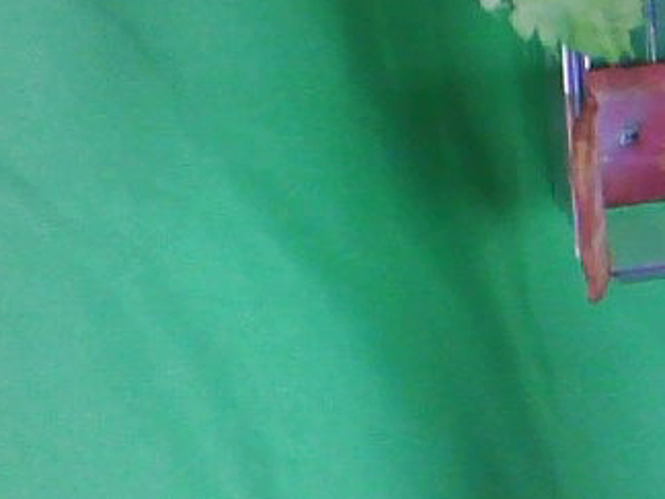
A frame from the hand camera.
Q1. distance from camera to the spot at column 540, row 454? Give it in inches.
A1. About 13.2 inches.

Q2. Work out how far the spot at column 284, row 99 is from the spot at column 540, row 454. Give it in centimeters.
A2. Somewhere around 14.3 centimeters.

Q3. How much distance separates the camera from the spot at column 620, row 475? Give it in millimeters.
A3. The spot at column 620, row 475 sits about 340 millimeters away.

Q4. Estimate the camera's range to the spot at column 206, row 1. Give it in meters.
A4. Close to 0.289 meters.

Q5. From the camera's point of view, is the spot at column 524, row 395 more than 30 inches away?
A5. no

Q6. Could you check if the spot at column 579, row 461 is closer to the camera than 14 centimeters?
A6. no

